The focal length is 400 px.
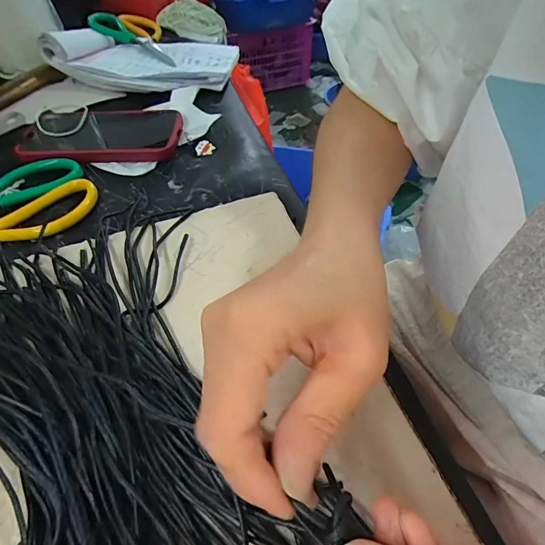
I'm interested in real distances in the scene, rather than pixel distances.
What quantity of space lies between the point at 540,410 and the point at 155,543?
0.711 feet

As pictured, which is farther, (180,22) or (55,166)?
(180,22)

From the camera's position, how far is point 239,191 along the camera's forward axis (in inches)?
15.05

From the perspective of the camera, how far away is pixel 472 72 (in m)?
0.235

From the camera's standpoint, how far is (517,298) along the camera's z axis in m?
0.226

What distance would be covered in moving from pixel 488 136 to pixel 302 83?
2301 mm

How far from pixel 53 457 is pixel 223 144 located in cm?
33.7

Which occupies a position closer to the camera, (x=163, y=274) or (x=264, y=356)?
(x=264, y=356)

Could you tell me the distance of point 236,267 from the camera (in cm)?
29.8

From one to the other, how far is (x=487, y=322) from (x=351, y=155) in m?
0.130

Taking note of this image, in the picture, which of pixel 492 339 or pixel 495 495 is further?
pixel 495 495

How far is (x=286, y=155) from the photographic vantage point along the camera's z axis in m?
1.348

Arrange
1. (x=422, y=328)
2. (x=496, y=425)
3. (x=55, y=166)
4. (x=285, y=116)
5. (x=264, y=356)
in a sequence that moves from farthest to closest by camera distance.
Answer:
(x=285, y=116) > (x=55, y=166) > (x=422, y=328) > (x=496, y=425) > (x=264, y=356)

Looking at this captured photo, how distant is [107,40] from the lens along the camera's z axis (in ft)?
1.899

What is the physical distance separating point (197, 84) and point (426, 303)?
1.228 feet

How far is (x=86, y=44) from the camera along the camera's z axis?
1.809 ft

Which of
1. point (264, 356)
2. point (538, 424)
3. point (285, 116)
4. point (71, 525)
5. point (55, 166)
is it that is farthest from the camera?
point (285, 116)

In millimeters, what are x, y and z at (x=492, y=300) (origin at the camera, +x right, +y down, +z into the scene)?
(128, 17, 233)

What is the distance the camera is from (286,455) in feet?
0.466

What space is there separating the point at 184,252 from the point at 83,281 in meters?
0.073

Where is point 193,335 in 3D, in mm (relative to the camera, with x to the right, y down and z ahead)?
(-51, 41, 261)

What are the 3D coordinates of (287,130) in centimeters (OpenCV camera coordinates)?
(7.2, -68.4, 194.0)

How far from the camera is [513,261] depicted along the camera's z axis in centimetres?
22.3
